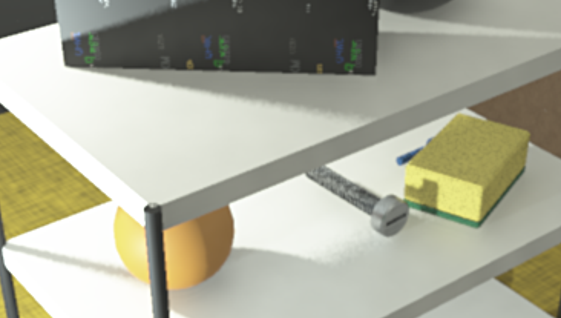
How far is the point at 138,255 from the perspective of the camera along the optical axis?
0.724 metres

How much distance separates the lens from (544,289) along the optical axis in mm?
1293

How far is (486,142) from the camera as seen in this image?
0.862 meters

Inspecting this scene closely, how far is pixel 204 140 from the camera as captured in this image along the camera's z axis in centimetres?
62.8

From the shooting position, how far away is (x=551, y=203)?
0.854m

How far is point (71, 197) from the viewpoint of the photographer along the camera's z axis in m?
1.470

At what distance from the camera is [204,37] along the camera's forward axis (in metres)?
0.690

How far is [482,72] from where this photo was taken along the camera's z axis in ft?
2.295
